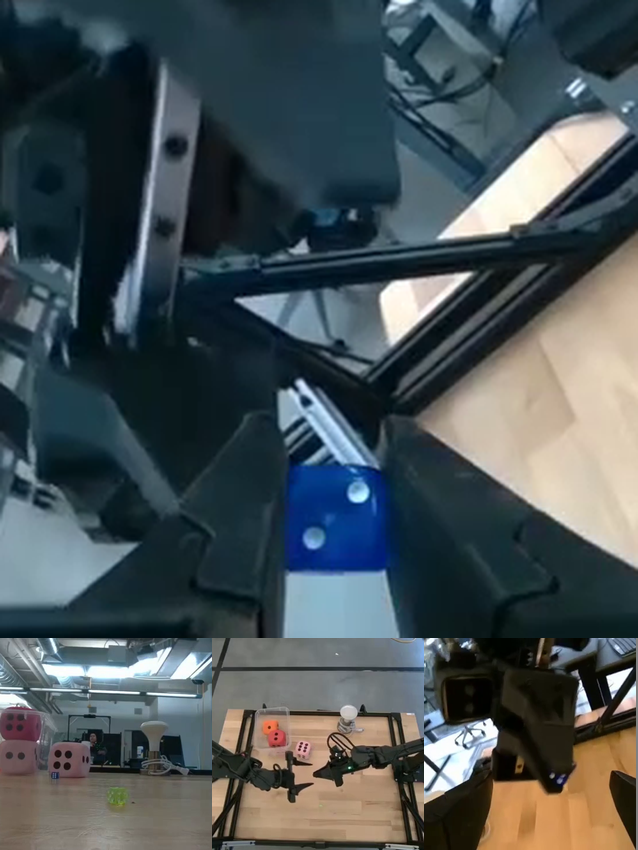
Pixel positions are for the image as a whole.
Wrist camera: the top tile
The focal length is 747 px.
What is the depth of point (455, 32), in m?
2.530
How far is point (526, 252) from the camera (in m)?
0.551
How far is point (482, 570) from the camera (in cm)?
6.5
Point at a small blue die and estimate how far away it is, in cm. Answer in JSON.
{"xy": [335, 517], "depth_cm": 9.3}
